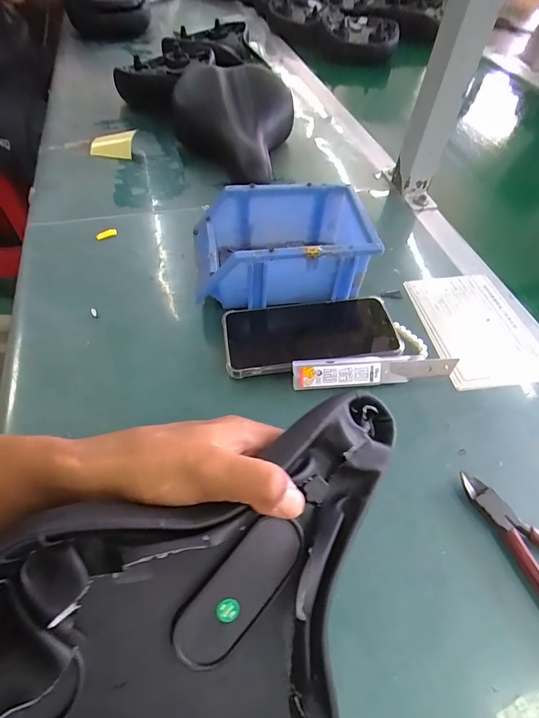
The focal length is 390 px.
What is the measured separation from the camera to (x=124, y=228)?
0.488m

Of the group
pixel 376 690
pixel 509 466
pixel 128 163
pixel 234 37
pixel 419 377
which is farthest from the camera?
pixel 234 37

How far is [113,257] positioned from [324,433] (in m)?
0.367

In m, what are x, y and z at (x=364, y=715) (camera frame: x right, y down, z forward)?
(0.055, 0.205, 0.225)

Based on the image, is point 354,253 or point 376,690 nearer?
point 376,690

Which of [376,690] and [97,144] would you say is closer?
[376,690]

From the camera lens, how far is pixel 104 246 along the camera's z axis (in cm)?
47.8

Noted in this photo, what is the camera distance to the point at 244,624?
185 mm

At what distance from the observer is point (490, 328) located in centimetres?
41.7

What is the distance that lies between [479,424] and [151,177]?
1.794 ft

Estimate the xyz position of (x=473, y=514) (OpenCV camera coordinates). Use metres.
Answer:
(0.156, 0.119, 0.299)

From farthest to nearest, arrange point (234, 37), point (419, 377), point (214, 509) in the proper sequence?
1. point (234, 37)
2. point (419, 377)
3. point (214, 509)

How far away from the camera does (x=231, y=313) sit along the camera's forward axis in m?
0.401

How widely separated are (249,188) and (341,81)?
37.02 inches

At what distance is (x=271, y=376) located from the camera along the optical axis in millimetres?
361

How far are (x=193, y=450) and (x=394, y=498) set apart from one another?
0.176m

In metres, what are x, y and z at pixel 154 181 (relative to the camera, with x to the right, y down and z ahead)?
(-0.172, -0.267, 0.585)

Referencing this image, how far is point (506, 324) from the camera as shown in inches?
16.73

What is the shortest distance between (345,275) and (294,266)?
54mm

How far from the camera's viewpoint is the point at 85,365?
0.399 m

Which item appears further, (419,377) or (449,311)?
(449,311)

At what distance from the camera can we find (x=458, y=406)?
0.358 meters

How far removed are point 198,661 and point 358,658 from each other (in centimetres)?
11.8
